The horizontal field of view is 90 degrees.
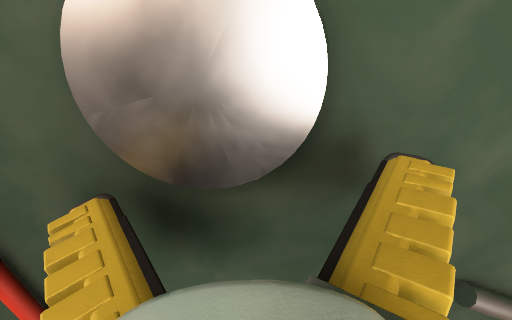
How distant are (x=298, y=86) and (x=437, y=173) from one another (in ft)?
0.19

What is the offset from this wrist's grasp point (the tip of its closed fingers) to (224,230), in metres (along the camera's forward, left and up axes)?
(0.033, 0.015, -0.022)

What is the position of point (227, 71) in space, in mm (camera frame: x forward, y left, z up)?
(94, 10, 32)

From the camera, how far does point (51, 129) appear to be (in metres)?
0.12

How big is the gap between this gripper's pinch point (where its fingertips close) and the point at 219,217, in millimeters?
36

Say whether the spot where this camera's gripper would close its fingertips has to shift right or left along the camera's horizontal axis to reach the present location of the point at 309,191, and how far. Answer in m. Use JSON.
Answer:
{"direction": "right", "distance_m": 0.032}

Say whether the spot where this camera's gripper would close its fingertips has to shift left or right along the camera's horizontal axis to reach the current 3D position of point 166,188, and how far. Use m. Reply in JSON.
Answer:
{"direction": "left", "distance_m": 0.044}

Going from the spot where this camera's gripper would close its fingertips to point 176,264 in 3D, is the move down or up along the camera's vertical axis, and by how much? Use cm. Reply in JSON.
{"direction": "down", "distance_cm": 4.7}

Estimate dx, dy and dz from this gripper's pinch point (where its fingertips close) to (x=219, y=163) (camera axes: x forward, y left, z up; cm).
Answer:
(-0.4, 1.3, 1.7)

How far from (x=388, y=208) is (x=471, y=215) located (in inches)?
4.51

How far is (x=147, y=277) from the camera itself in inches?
2.80

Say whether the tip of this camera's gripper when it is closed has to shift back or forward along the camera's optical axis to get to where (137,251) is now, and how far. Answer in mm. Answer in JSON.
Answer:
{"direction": "back", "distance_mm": 37}

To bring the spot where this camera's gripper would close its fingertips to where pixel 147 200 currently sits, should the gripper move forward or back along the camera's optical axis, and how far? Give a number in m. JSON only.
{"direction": "forward", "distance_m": 0.021}

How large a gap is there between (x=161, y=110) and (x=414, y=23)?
105mm

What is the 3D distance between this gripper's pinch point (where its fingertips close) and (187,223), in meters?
0.05

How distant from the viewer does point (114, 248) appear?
0.08 metres

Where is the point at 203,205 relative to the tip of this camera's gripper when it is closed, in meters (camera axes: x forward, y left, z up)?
(0.024, 0.026, -0.006)

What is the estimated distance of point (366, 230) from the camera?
7.1 centimetres

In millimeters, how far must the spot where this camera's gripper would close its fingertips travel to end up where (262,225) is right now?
38

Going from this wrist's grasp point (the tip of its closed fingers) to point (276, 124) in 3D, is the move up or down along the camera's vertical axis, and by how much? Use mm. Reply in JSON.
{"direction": "up", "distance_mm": 33}
